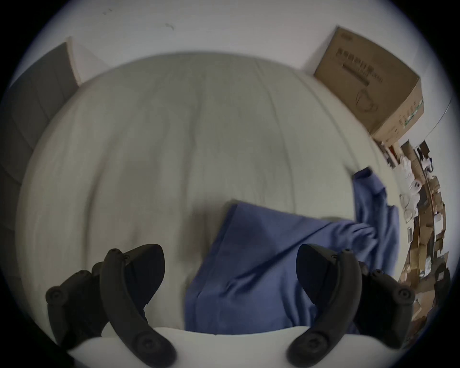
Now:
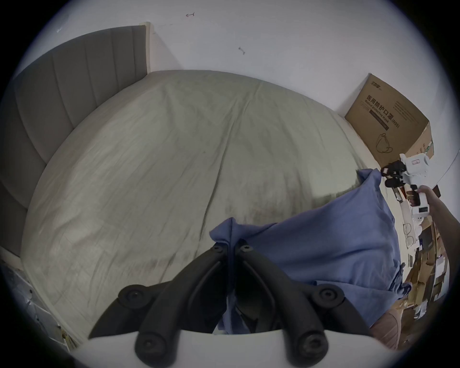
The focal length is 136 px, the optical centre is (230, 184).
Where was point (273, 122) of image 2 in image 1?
[183, 102]
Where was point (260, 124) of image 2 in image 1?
[157, 114]
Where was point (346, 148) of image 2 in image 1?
[318, 112]
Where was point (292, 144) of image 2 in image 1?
[207, 132]
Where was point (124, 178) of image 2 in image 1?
out of view
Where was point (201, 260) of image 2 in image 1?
on the gripper
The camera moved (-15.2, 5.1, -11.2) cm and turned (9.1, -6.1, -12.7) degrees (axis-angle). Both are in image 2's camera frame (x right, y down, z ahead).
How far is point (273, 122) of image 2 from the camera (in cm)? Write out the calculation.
Same point in image 1: (183, 102)
Lens distortion: too large to triangulate
Depth by eye ≈ 35.3 cm
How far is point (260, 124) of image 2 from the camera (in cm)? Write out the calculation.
Same point in image 1: (157, 114)
Lens distortion: too large to triangulate
Depth by eye ≈ 32.9 cm
